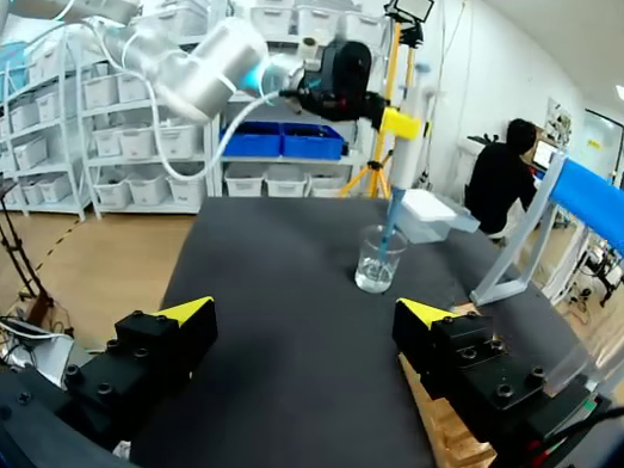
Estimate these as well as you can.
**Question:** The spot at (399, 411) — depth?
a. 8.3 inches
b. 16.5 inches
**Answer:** a

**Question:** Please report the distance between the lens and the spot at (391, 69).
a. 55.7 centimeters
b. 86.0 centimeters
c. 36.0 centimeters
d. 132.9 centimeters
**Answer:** d

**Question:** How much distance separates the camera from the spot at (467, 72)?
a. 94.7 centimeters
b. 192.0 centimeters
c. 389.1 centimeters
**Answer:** b

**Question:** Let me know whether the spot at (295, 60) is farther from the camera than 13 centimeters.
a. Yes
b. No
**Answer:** a

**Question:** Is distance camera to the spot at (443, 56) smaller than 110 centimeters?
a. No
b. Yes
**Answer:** a

